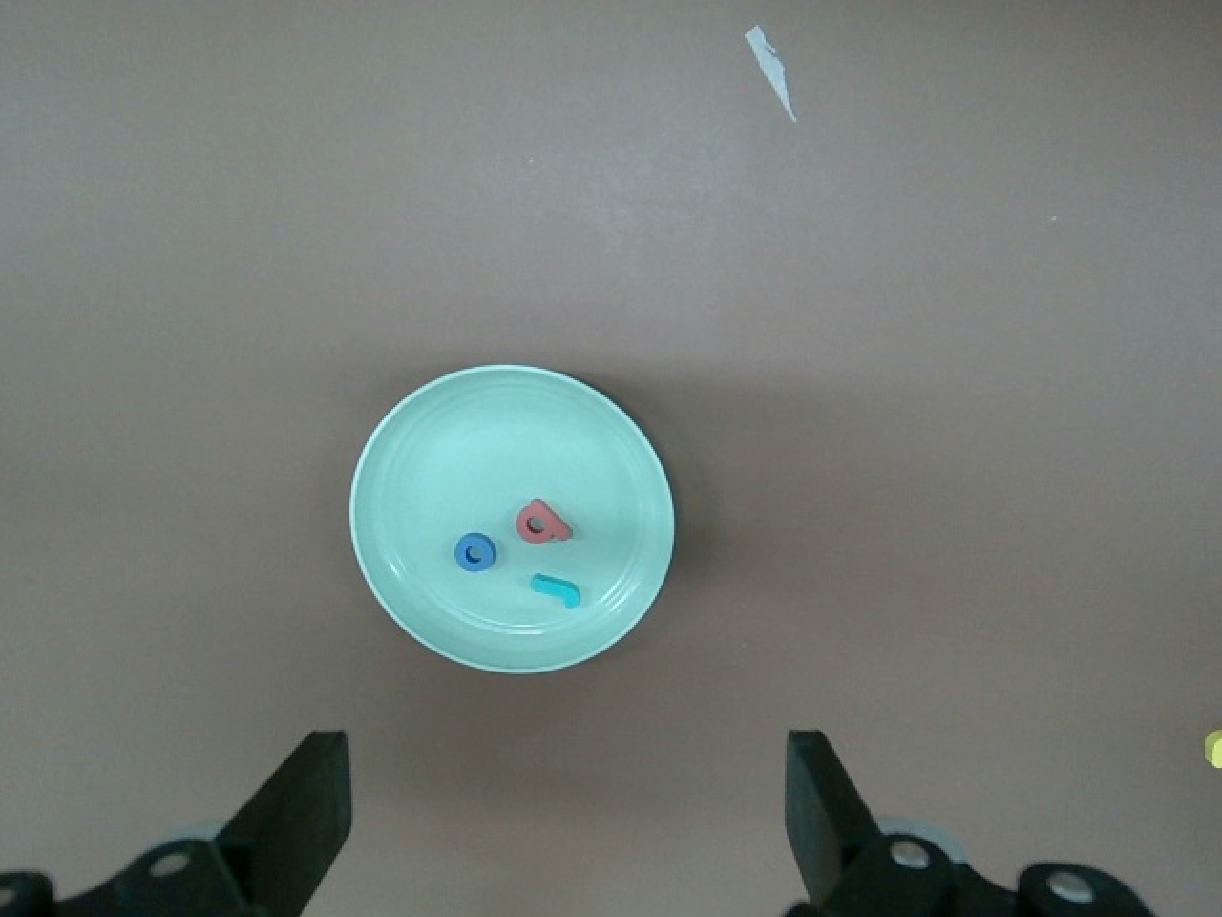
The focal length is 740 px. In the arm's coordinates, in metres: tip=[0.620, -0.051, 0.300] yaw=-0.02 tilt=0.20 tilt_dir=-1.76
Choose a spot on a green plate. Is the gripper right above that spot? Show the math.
Green plate: at (485, 440)
Going straight down, the gripper lands at: (615, 433)
Error right in the image ≈ -0.081 m
Error up in the image ≈ -0.006 m
Image right, in the arm's axes = (cos(yaw), sin(yaw)) = (cos(-0.02), sin(-0.02)) = (1.000, -0.020)
Image up, in the arm's axes = (-sin(yaw), cos(yaw)) = (0.020, 1.000)
Move = error right * image right + error up * image up = -0.081 * (1.000, -0.020) + (-0.006) * (0.020, 1.000) = (-0.081, -0.004) m
New position = tip + move = (0.620, -0.051) + (-0.081, -0.004) = (0.539, -0.055) m
Distance to move = sqrt((-0.081)^2 + (-0.004)^2) = 0.081 m
Lined up (within 0.02 m)? 0.081 >= 0.02, so no
